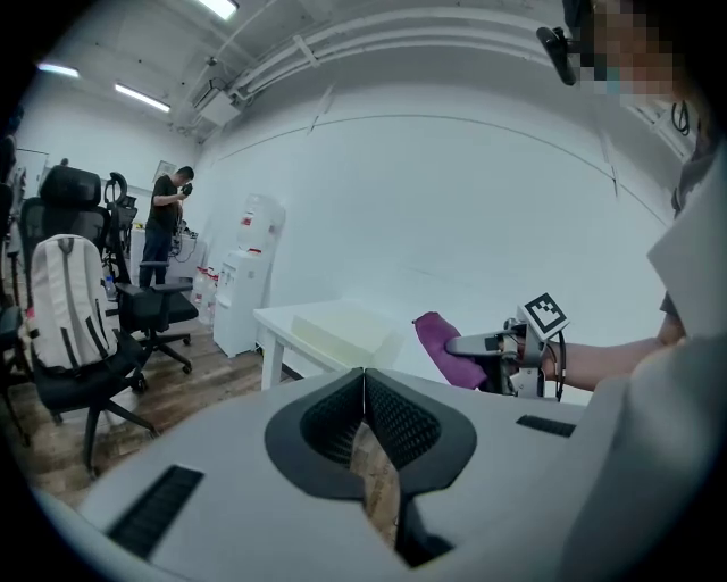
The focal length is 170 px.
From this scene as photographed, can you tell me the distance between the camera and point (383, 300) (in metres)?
1.003

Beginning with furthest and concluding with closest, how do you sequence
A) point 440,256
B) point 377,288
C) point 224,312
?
point 224,312 > point 377,288 > point 440,256

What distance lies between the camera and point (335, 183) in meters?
1.146

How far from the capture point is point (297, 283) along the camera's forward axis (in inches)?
49.21

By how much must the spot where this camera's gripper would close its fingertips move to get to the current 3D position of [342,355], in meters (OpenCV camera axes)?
(-0.061, 0.117, 0.307)

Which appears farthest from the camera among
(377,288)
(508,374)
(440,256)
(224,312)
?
(224,312)

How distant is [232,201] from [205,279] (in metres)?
1.028

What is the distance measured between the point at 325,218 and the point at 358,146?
2.080ft

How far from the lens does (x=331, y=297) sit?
3.719 ft

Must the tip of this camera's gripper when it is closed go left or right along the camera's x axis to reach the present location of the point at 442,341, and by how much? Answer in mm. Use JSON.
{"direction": "right", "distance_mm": 122}

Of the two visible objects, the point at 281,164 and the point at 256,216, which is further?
the point at 281,164

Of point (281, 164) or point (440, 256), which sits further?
point (281, 164)

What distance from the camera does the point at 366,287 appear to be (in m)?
1.043

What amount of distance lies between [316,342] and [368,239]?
767mm

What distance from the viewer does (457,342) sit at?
244mm

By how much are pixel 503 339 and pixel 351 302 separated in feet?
2.946

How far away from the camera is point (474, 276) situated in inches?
32.19

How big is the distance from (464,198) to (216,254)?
267.8cm

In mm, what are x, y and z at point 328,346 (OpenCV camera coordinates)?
(-90, 152, 431)

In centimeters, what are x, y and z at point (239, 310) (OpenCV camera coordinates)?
(-99.4, 18.3, 119.5)

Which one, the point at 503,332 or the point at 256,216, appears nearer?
the point at 503,332

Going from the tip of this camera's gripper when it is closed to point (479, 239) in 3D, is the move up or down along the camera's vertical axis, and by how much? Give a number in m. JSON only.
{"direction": "up", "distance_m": 0.317}

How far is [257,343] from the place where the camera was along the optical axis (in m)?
1.430

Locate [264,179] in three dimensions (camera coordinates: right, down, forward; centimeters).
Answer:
(-104.8, -115.4, 148.7)

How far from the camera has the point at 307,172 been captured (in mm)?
1258

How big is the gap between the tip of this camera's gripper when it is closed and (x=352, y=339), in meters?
0.334

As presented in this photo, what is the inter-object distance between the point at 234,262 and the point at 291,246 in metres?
0.455
